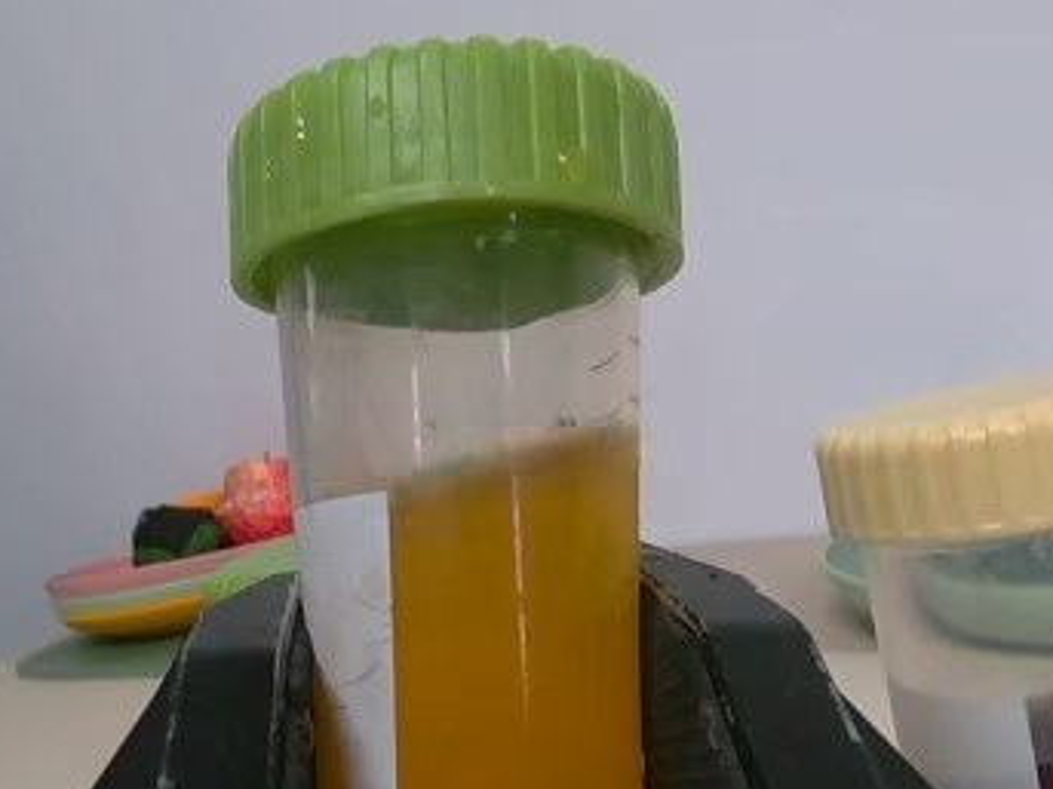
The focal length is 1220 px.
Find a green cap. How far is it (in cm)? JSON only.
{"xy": [480, 124], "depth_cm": 7.2}
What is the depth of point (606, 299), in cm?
8.0
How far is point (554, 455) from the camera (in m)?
0.076
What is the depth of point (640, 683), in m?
0.084
